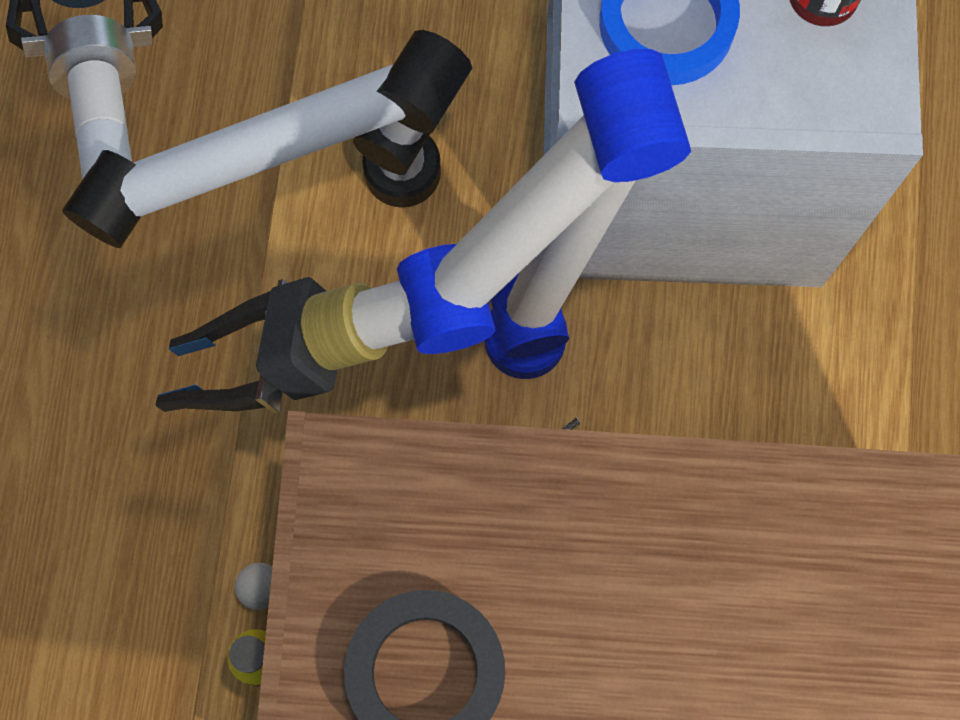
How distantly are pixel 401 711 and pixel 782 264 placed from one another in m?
0.57

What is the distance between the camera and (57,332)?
7.191 ft

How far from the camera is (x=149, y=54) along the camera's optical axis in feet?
7.56

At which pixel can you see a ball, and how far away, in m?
[254,586], 1.336 m

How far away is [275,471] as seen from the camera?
4.611ft

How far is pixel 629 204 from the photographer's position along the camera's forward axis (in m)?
1.25

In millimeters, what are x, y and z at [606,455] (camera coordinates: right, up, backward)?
(96, -73, -1129)

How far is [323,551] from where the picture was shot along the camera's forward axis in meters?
1.11

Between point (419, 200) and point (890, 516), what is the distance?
57.3 centimetres

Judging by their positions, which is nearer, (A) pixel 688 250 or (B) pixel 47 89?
(A) pixel 688 250

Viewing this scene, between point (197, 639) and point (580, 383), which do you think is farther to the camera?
point (197, 639)

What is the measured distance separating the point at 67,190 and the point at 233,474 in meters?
1.00

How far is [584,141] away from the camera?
37.68 inches

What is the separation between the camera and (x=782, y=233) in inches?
51.40

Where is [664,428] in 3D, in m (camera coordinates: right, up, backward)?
(0.176, -0.065, -1.417)

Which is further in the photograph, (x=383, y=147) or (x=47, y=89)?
(x=47, y=89)

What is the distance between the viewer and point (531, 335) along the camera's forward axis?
51.59 inches

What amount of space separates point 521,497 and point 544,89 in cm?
53.8
